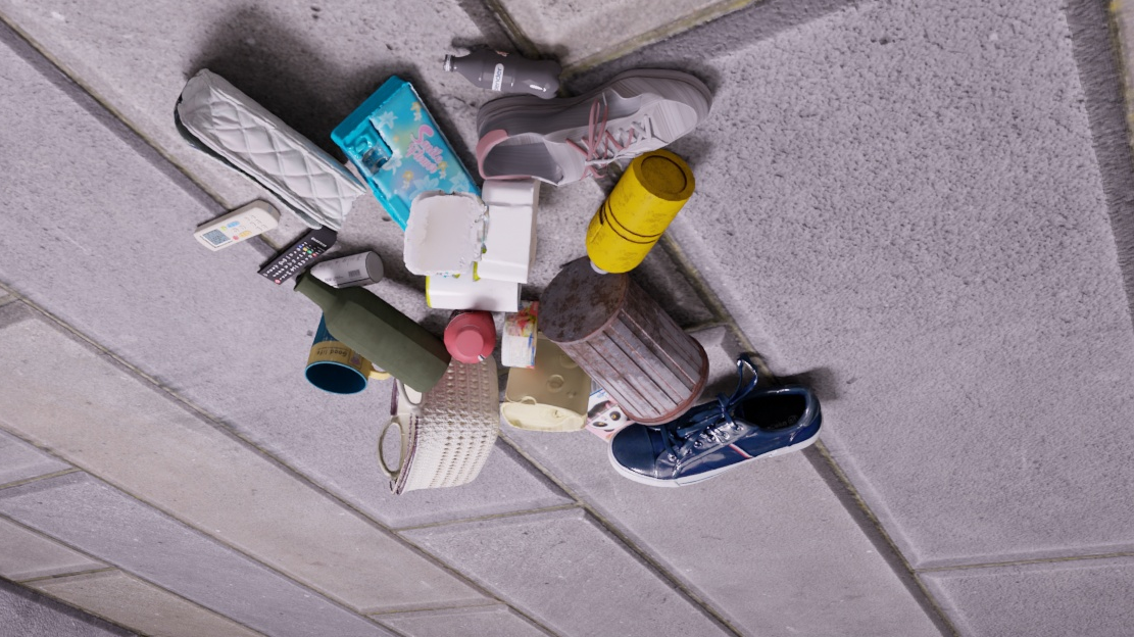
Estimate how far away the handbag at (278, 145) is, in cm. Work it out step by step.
Edges: (182, 91), (350, 212)
Real size ≈ 21.0 cm
Size in pixels = √((350 − 182)² + (212 − 91)²) = 207 px
Focal length ≈ 940 px
Distance from the camera = focal length × real size ÷ size in pixels = 940 × 21.0 ÷ 207 = 95.4 cm
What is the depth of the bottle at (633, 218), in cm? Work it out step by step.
Edges: (677, 154), (596, 271)
Real size ≈ 15.2 cm
Size in pixels = √((677 − 596)² + (271 − 154)²) = 142 px
Distance from the camera = focal length × real size ÷ size in pixels = 940 × 15.2 ÷ 142 = 100.6 cm
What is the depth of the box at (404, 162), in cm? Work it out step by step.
Edges: (395, 75), (477, 198)
Real size ≈ 15.5 cm
Size in pixels = √((477 − 395)² + (198 − 75)²) = 148 px
Distance from the camera = focal length × real size ÷ size in pixels = 940 × 15.5 ÷ 148 = 98.4 cm
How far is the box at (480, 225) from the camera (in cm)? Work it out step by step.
Edges: (403, 233), (535, 233)
Real size ≈ 13.4 cm
Size in pixels = 535 − 403 = 132 px
Distance from the camera = focal length × real size ÷ size in pixels = 940 × 13.4 ÷ 132 = 95.4 cm
